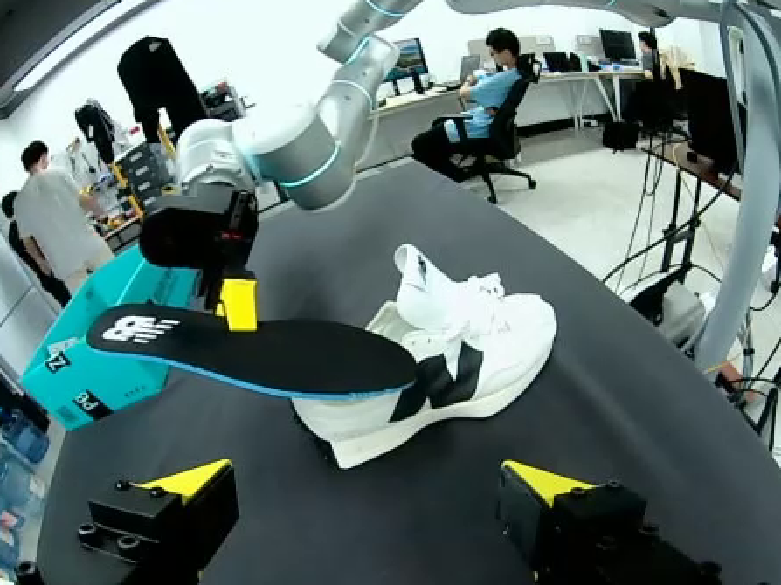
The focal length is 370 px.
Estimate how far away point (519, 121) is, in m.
3.221
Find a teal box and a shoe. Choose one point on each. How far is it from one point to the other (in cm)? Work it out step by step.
Teal box: at (82, 385), depth ≈ 49.5 cm
Shoe: at (479, 344), depth ≈ 34.2 cm
Gap across the image ≈ 60.8 cm
Depth gap = 49.5 - 34.2 = 15.3 cm
Straight-line distance = √(gap across the image² + depth gap²) = √(60.8² + 15.3²) = 62.7 cm
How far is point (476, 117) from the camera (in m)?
2.019
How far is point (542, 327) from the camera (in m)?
0.361
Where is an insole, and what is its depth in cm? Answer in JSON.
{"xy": [292, 358], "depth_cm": 24.9}
